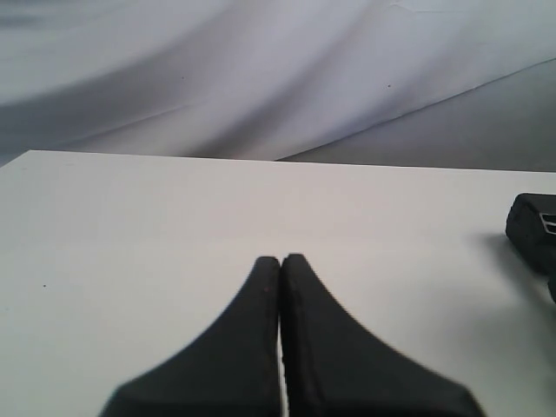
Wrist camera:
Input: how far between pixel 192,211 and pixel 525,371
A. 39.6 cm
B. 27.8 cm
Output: A
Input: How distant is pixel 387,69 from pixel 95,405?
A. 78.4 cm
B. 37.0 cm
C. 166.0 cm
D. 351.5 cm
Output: A
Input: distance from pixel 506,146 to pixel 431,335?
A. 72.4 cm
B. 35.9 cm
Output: A
